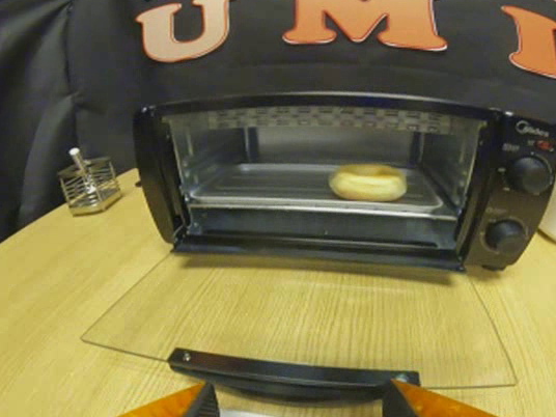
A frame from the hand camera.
depth reading for the door handle at x=292, y=373: 7 inches
real distance the spot at pixel x=546, y=340 to the spot at pixel x=136, y=188: 31 inches
distance from camera to the food at x=367, y=183: 14 inches
Euclidean distance the door handle at x=292, y=373 to the counter at x=20, y=342: 12 inches
